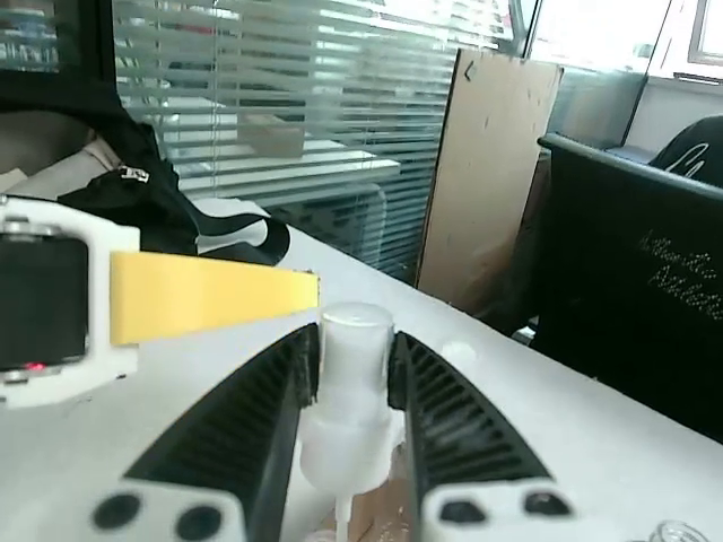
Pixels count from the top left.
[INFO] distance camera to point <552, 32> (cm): 153.8
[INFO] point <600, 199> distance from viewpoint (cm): 53.5
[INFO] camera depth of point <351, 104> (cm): 104.8
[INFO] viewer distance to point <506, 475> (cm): 8.6
